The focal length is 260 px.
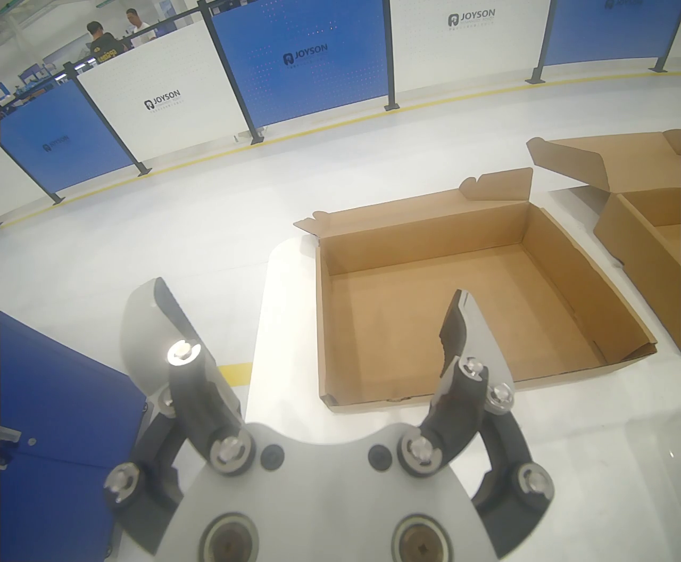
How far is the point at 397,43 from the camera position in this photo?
2.20 metres

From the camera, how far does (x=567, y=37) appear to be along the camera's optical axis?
6.656ft

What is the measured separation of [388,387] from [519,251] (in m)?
0.29

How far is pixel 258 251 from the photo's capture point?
65.12 inches

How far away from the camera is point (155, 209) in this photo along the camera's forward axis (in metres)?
2.34

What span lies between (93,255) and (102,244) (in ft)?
0.47

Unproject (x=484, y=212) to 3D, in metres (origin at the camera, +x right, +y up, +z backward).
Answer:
(0.222, 0.099, -0.359)

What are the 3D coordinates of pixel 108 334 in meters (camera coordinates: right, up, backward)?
(-1.327, -0.321, -1.458)

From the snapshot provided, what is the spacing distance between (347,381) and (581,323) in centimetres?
28.8

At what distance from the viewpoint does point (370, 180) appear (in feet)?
6.22

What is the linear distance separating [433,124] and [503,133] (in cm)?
58.6

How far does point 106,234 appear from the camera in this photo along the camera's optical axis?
7.366 feet

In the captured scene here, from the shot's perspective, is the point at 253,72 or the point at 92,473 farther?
the point at 253,72

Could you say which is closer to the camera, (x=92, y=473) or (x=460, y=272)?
(x=460, y=272)

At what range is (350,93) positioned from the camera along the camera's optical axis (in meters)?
2.54

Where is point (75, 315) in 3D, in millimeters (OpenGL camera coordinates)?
(-1738, -236, -1633)

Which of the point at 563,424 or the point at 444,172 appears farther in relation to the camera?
the point at 444,172

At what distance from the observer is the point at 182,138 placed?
9.134ft

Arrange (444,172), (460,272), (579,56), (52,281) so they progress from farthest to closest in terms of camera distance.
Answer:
(579,56), (52,281), (444,172), (460,272)

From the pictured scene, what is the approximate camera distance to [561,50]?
2135mm

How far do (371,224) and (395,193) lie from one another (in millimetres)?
1490

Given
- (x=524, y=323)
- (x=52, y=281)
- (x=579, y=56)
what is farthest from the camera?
(x=579, y=56)

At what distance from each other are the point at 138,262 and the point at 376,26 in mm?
2797
